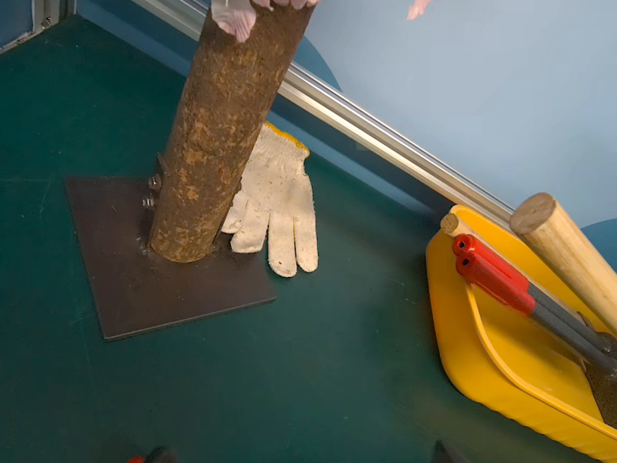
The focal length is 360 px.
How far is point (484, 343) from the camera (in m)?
0.31
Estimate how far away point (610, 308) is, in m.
0.32
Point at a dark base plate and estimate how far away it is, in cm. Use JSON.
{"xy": [152, 292], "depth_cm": 27.0}
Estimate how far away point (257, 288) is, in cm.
31.9
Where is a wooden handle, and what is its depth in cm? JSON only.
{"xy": [542, 223], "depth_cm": 27.9}
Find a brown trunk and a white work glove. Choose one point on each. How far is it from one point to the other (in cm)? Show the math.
Brown trunk: pixel (235, 76), depth ~ 19.5 cm
White work glove: pixel (274, 196), depth ~ 39.8 cm
Gap across the image ~ 3.7 cm
Depth gap = 39.8 - 19.5 = 20.3 cm
Straight-line distance = sqrt(gap across the image**2 + depth gap**2) = sqrt(3.7**2 + 20.3**2) = 20.6 cm
